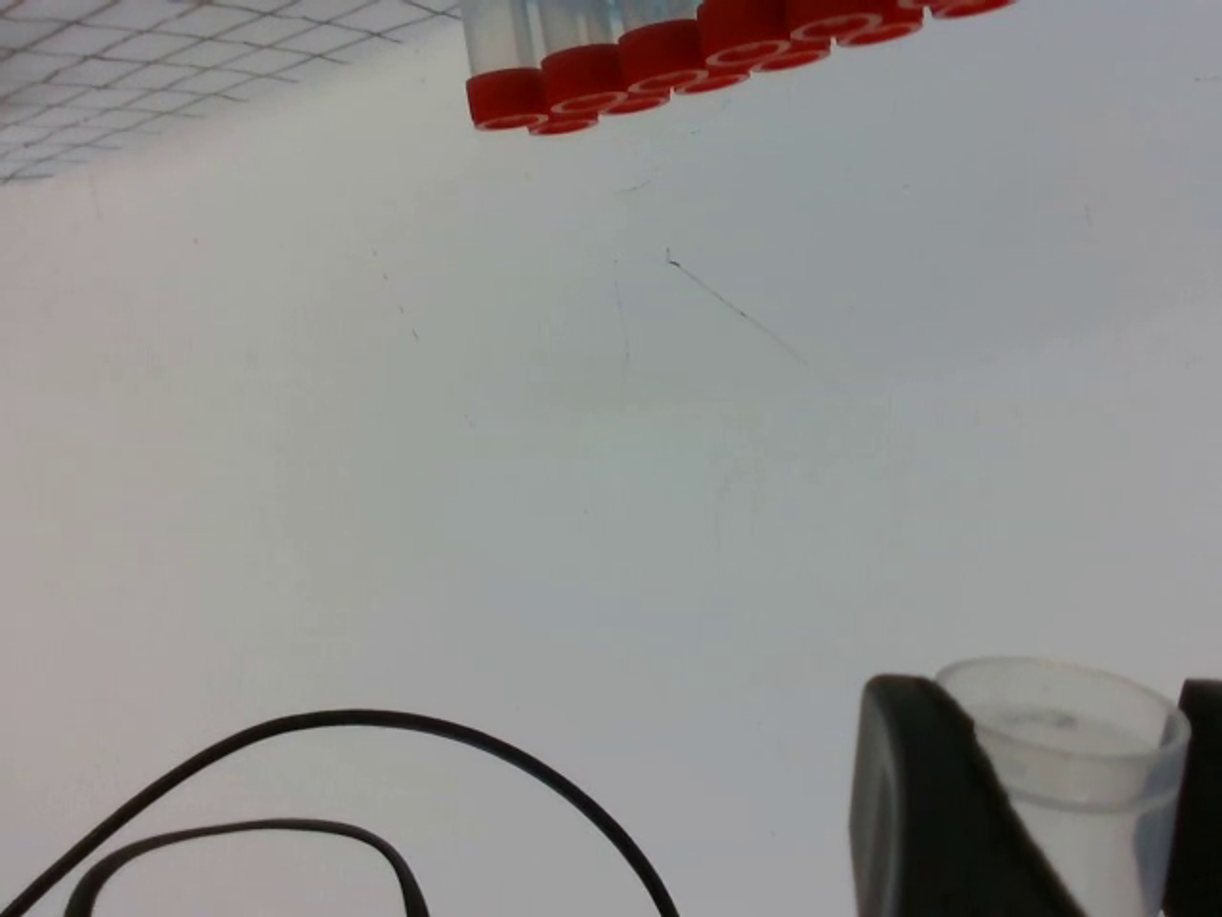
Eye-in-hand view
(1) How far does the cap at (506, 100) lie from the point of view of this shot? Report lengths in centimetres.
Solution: 42.1 centimetres
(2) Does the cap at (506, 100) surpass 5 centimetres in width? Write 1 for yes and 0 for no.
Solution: 0
